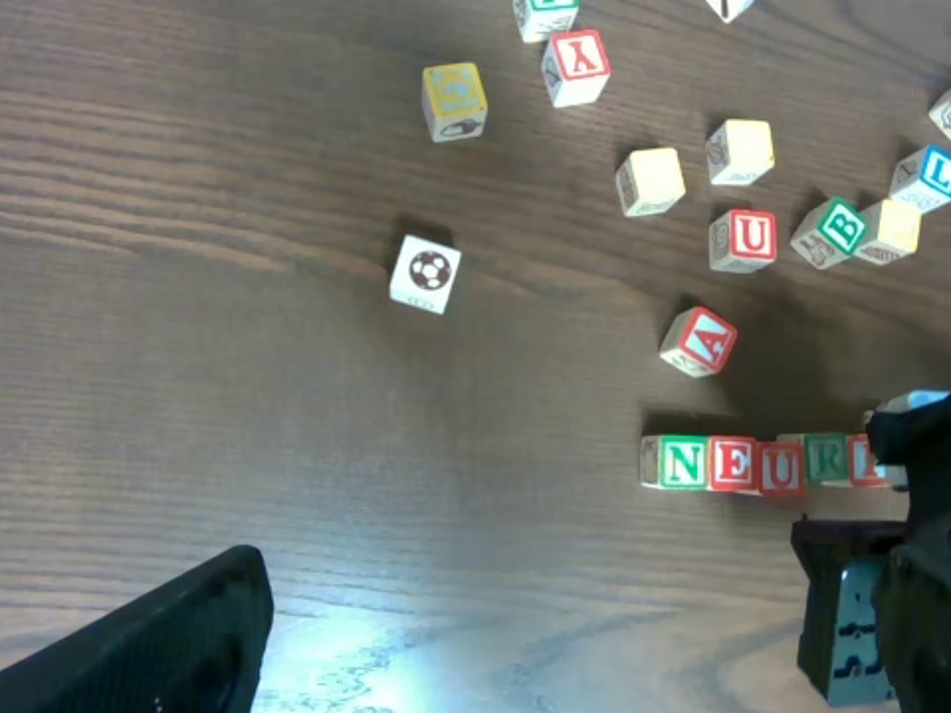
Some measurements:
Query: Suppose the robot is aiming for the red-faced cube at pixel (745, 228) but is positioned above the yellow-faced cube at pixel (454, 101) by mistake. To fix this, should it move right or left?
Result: Right
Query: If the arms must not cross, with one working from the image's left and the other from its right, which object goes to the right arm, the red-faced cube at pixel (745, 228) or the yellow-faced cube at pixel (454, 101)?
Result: The red-faced cube
